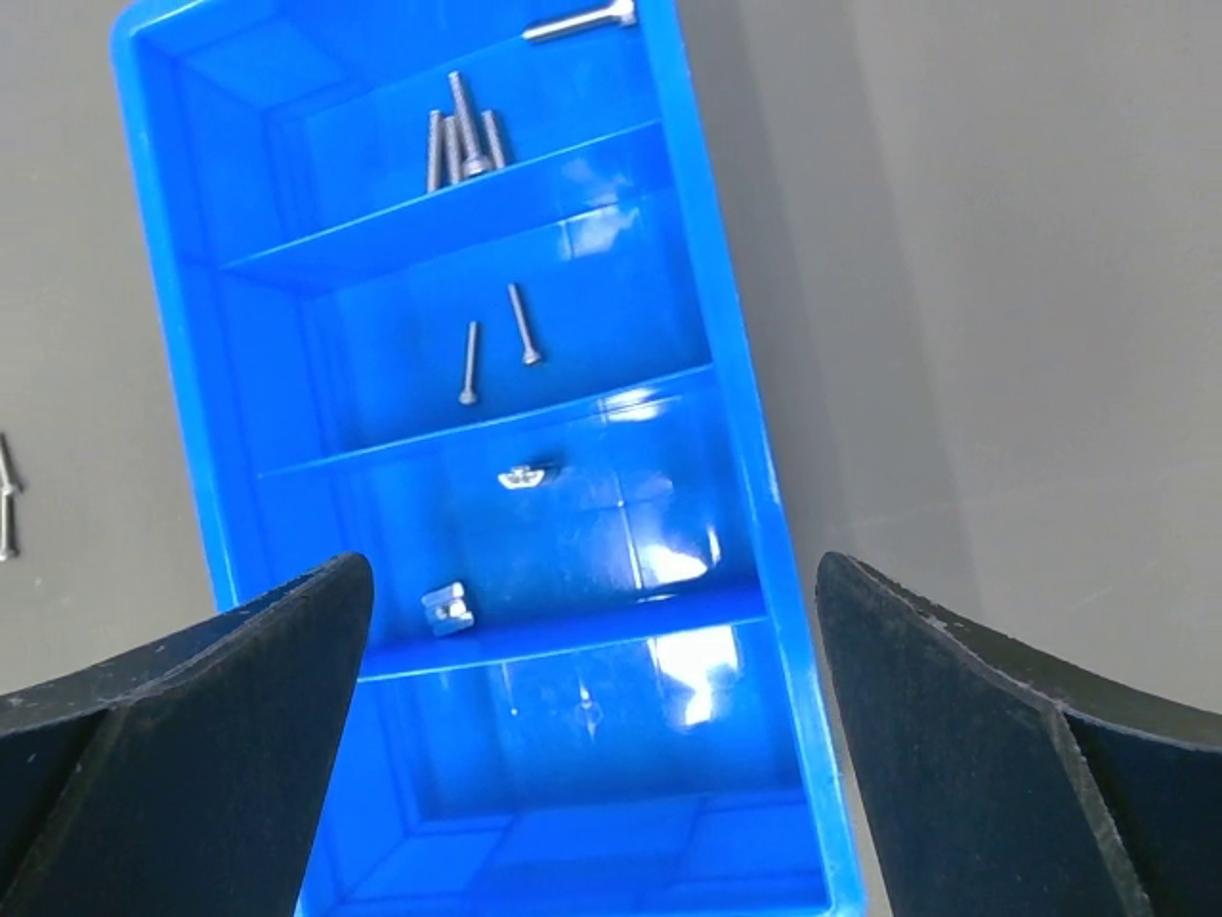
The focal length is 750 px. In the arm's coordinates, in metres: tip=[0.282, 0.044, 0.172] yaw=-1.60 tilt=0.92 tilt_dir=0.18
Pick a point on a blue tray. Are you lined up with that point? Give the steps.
Blue tray: at (608, 749)
Spot straight below the gripper: (701, 523)
Error right in the picture ≈ -0.040 m
Error up in the picture ≈ -0.096 m
Picture right, in the arm's axes = (cos(yaw), sin(yaw)) = (cos(-1.60), sin(-1.60)) = (-0.029, -1.000)
Picture up, in the arm's axes = (-sin(yaw), cos(yaw)) = (1.000, -0.029)
Move = error right × picture right + error up × picture up = -0.040 × (-0.029, -1.000) + (-0.096) × (1.000, -0.029) = (-0.095, 0.043) m
Target = tip + move = (0.282, 0.044) + (-0.095, 0.043) = (0.187, 0.087) m
Length of the move = √((-0.095)² + 0.043²) = 0.104 m
Lined up (within 0.02 m)? 0.104 ≥ 0.02, so no
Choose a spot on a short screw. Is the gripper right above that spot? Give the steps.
Short screw: at (472, 329)
Spot straight below the gripper: (701, 523)
Error right in the picture ≈ -0.097 m
Error up in the picture ≈ 0.080 m
Picture right, in the arm's axes = (cos(yaw), sin(yaw)) = (cos(-1.60), sin(-1.60)) = (-0.029, -1.000)
Picture up, in the arm's axes = (-sin(yaw), cos(yaw)) = (1.000, -0.029)
Move = error right × picture right + error up × picture up = -0.097 × (-0.029, -1.000) + 0.080 × (1.000, -0.029) = (0.083, 0.095) m
Target = tip + move = (0.282, 0.044) + (0.083, 0.095) = (0.365, 0.139) m
Length of the move = √(0.083² + 0.095²) = 0.126 m
Lined up (within 0.02 m)? 0.126 ≥ 0.02, so no
